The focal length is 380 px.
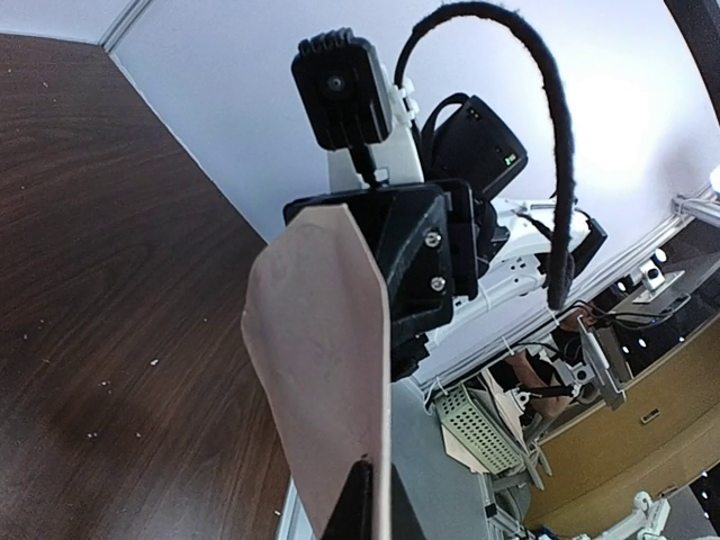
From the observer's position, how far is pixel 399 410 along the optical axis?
66.4cm

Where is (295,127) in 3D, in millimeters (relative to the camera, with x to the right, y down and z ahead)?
(-131, -269, 619)

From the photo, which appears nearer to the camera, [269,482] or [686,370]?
[269,482]

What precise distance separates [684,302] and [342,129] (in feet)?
1.95

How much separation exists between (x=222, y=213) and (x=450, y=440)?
63.6 centimetres

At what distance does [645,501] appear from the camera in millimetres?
671

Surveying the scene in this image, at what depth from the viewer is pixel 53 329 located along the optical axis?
229 millimetres

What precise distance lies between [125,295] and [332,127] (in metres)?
0.28

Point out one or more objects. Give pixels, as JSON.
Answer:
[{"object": "envelope", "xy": [321, 372]}]

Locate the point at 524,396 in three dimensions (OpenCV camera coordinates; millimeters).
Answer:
(574, 427, 1283)

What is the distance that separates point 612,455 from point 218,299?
9.098ft

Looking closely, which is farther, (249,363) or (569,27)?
(569,27)

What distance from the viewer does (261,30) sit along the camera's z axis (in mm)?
551

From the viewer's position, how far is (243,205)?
2.210 feet

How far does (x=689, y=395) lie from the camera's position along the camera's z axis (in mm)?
1921

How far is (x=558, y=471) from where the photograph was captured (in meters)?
2.28

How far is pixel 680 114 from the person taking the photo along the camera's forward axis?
548mm

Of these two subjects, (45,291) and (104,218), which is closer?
(45,291)
